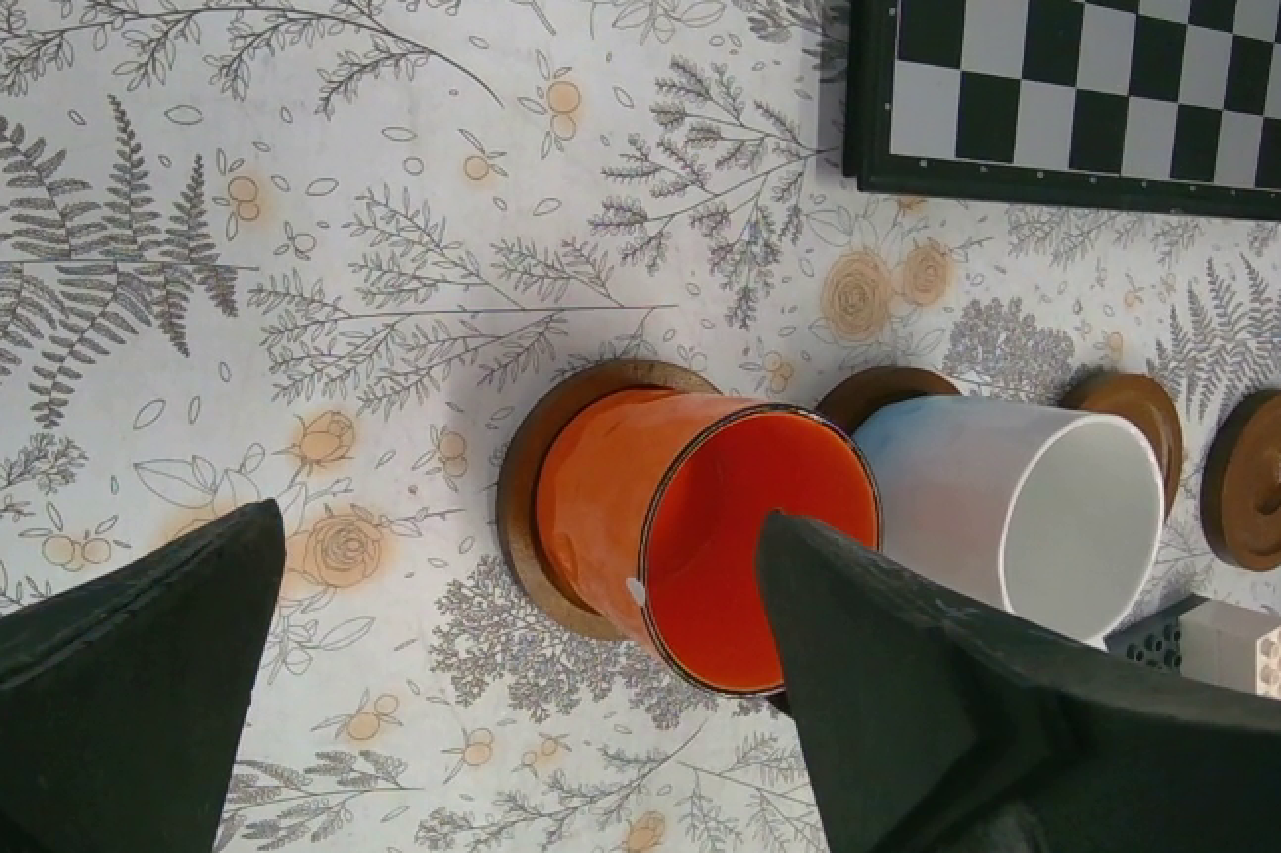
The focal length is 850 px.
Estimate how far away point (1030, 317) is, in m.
0.41
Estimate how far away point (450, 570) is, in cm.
31.2
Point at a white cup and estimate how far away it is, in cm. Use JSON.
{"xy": [988, 477], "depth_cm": 29.3}
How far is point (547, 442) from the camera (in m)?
0.31
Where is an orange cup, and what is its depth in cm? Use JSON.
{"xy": [674, 468], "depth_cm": 23.2}
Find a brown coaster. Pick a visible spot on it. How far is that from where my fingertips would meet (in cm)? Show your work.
Where the fingertips would meet: pixel (522, 536), depth ≈ 14.9 cm
Brown coaster: pixel (1268, 458), depth ≈ 49.6 cm
Forward = object depth - fingertip depth = 49.6 - 14.9 = 34.7 cm
Right of the fingertips ≈ 43.4 cm
Down from the fingertips ≈ -0.1 cm
Straight-line distance = √(forward² + right² + down²) = √(34.7² + 43.4² + (-0.1)²) = 55.6 cm
